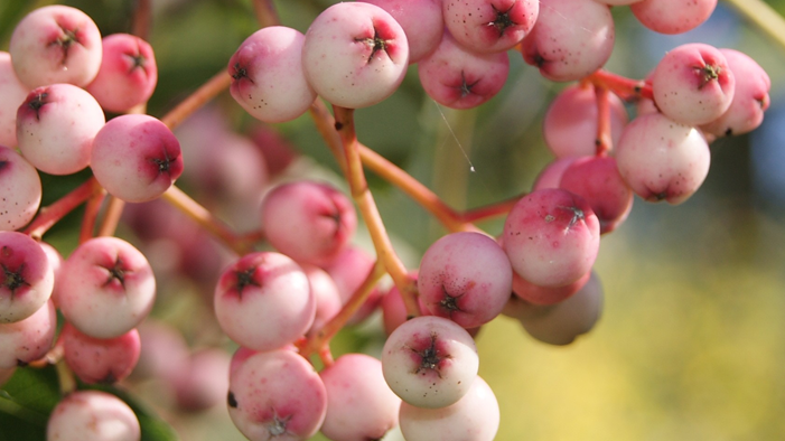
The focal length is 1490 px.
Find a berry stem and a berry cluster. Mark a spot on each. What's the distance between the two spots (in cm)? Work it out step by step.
Berry stem: at (371, 209), depth ≈ 13.0 cm
Berry cluster: at (317, 218), depth ≈ 13.4 cm
Offset across the image ≈ 0.5 cm
Depth offset = 13.4 - 13.0 = 0.4 cm
Total distance = √(offset across the image² + depth offset²) = √(0.5² + 0.4²) = 0.6 cm
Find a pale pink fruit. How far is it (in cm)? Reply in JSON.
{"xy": [355, 54], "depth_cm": 11.8}
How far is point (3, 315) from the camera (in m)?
0.119
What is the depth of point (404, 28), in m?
0.124
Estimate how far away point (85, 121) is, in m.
0.124
